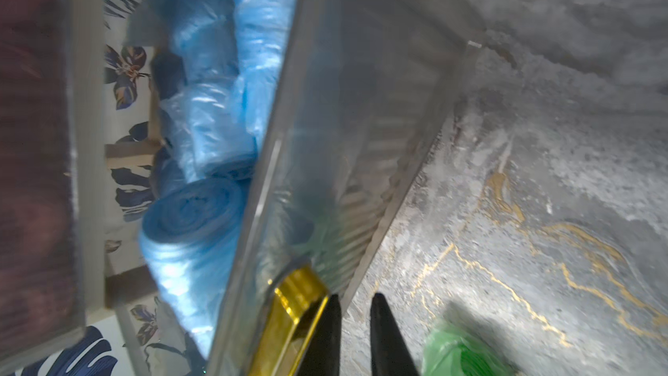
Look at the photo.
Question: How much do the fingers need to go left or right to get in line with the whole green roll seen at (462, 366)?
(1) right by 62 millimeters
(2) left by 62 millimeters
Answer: 1

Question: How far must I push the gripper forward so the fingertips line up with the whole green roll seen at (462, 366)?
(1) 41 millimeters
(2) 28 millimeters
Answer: 2

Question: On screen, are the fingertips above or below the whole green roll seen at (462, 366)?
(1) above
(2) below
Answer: 1

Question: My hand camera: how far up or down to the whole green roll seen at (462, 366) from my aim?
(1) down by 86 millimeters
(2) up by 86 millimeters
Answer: 1

